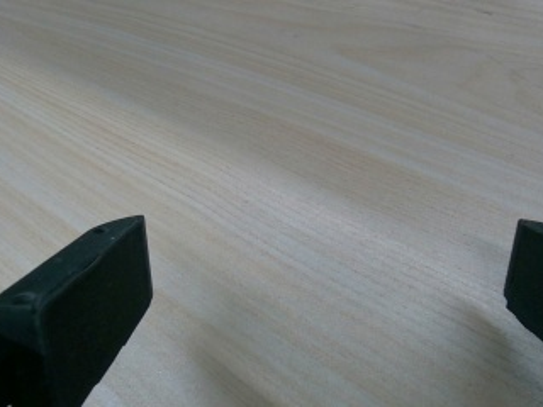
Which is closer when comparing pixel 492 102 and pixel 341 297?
pixel 341 297

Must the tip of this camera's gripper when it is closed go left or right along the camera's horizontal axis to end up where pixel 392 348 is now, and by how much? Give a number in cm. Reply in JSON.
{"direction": "right", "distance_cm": 1.8}

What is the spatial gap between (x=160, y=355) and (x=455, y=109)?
0.456 ft

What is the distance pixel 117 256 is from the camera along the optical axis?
0.243ft

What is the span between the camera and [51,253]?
5.31 inches

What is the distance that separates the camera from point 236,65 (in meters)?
0.18

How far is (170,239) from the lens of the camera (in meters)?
0.13

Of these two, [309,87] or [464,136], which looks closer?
[464,136]

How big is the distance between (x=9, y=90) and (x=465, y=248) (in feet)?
0.74

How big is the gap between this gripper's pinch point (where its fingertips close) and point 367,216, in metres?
0.02

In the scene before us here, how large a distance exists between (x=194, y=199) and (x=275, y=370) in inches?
2.67

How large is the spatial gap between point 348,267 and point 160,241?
65 mm

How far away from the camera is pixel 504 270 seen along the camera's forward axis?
0.11m

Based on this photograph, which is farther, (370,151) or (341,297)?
(370,151)

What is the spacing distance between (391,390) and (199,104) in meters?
0.14

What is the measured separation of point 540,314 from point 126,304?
3.41 inches

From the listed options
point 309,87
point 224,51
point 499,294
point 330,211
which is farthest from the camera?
point 224,51

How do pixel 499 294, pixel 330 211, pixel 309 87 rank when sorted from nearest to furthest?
1. pixel 499 294
2. pixel 330 211
3. pixel 309 87

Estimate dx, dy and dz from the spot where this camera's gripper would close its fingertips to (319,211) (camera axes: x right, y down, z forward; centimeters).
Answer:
(0.1, -0.4, 1.6)

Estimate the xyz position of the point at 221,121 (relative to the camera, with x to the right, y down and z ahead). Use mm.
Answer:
(-21, -36, 161)

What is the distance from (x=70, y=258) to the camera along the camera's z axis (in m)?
0.07

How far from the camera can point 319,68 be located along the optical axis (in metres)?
0.17

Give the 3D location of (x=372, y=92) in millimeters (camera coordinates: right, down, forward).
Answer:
(44, -48, 157)

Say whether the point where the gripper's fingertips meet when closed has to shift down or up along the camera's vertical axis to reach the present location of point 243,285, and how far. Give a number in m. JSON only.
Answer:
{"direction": "down", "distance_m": 0.019}

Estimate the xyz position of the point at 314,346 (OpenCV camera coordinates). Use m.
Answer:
(0.012, 0.040, 0.103)

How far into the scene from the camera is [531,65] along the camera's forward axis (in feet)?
0.50

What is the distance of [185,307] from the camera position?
0.12 m
